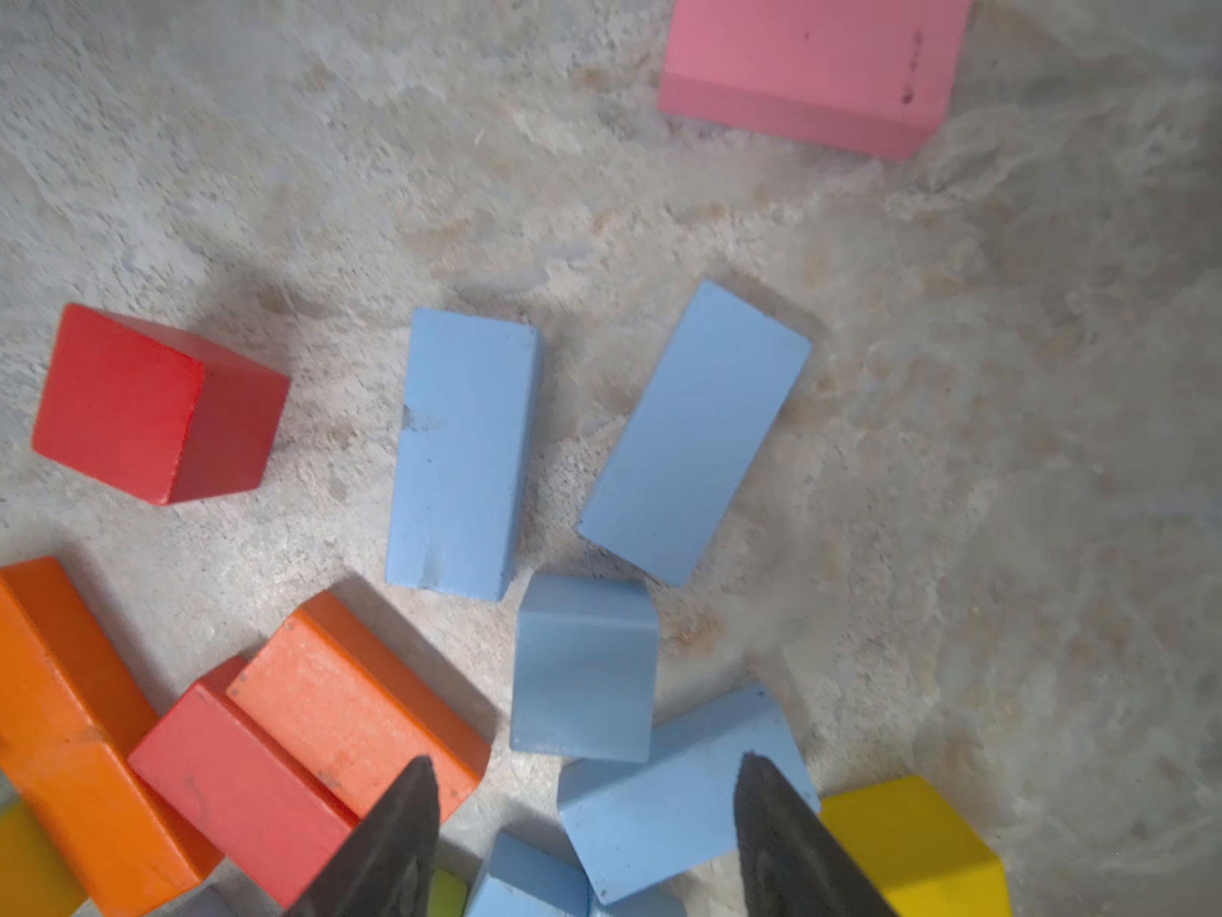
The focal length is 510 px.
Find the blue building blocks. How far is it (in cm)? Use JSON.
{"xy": [463, 452], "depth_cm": 12.2}
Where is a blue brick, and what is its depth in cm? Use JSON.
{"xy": [669, 801], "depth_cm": 12.9}
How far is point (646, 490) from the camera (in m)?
0.122
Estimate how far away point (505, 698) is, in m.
0.144
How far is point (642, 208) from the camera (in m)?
0.131
